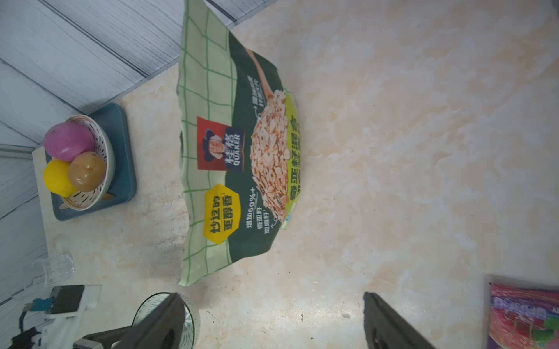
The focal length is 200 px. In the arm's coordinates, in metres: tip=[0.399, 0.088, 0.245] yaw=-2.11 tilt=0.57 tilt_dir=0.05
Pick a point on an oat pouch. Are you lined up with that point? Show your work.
Oat pouch: pixel (239, 135)
Spot straight below the gripper: (325, 218)
Offset right in the image ≈ -0.065 m
Offset up in the image ≈ 0.094 m
Image right, in the arm's axes = (cos(yaw), sin(yaw)) = (cos(-2.11), sin(-2.11)) = (-0.513, -0.858)
Image up, in the arm's axes = (-sin(yaw), cos(yaw)) = (0.858, -0.513)
Move = offset right × image right + offset up × image up = -0.065 × (-0.513, -0.858) + 0.094 × (0.858, -0.513) = (0.114, 0.008) m
Target = tip + move = (0.399, 0.088) + (0.114, 0.008) = (0.513, 0.096) m
Length of the move = √(0.114² + 0.008²) = 0.114 m
Lined up (within 0.02 m)? 0.114 ≥ 0.02, so no
